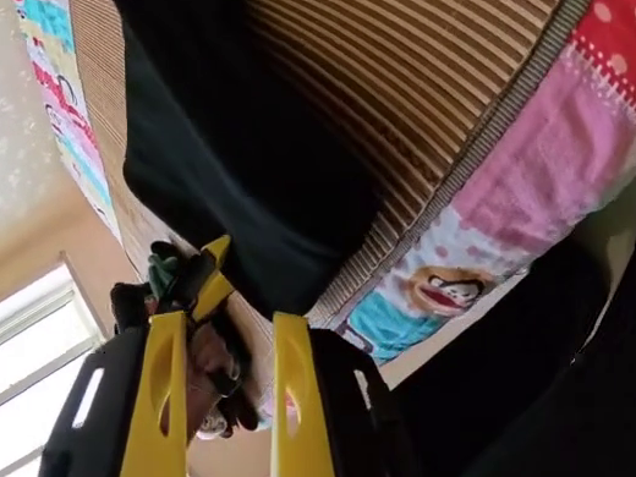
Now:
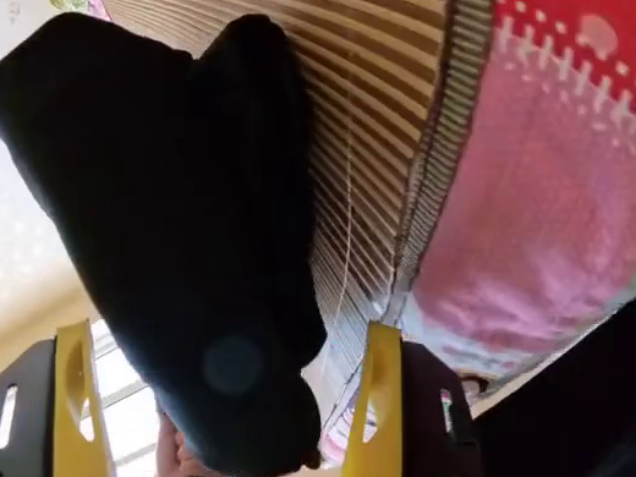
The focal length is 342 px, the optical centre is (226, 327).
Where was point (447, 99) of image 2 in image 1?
[525, 68]
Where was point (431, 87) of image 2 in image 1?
[516, 59]
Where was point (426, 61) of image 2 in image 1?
[517, 44]
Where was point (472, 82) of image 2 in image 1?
[546, 63]
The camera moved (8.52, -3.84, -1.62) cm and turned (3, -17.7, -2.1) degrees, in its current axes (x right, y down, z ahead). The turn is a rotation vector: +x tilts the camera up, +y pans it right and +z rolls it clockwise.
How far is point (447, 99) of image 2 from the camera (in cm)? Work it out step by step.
Match in image 1: (525, 68)
Lens distortion: too large to triangulate
Depth by eye ≈ 5.8 cm
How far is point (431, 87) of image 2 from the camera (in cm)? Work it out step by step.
Match in image 1: (516, 59)
Lens distortion: too large to triangulate
Depth by eye ≈ 6.0 cm
